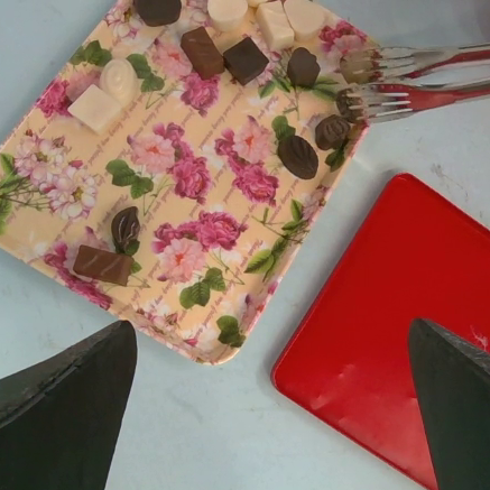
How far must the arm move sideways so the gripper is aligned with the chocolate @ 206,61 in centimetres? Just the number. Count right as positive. -5.1
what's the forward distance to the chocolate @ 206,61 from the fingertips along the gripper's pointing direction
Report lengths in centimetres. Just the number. 27.5
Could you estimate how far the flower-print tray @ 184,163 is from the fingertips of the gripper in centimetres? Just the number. 24.3
